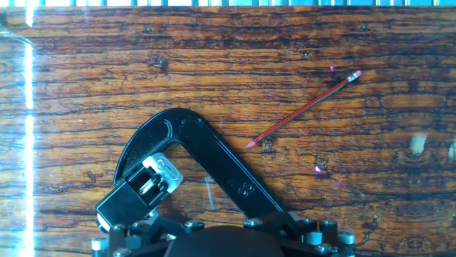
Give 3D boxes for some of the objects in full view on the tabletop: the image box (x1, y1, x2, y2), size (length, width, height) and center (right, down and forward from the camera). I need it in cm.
- black metal clamp: [95, 109, 286, 231]; [21.3, 13.1, 9.7]; [-3.4, 4.4, 37.9] cm

